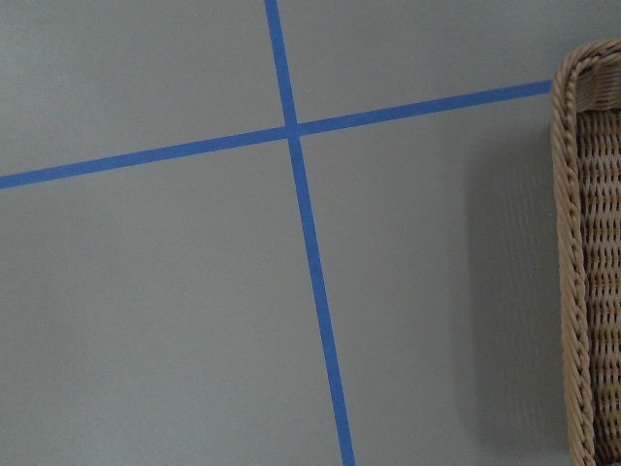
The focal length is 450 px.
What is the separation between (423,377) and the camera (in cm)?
36.7

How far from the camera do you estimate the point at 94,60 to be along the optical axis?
0.367m

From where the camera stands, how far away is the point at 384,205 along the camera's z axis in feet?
1.200

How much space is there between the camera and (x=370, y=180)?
366mm

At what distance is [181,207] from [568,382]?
31.1 cm

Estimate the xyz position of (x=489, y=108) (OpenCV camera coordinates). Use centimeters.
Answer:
(14.5, -10.2, 36.4)

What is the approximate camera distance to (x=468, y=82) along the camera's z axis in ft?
1.195

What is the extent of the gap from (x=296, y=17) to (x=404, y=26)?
0.087 m

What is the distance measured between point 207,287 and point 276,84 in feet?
0.572

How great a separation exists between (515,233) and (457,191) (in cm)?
5.8

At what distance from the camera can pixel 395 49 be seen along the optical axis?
0.365 m

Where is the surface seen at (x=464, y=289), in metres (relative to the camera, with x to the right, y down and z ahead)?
(0.125, 0.044, 0.366)

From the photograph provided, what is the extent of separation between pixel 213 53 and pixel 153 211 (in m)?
0.137

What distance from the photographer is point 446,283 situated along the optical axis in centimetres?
36.6

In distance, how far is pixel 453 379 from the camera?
1.203ft

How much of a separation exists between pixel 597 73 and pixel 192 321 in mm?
351

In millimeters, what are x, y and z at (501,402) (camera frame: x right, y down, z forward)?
(155, 136, 366)

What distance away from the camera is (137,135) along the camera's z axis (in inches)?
14.46
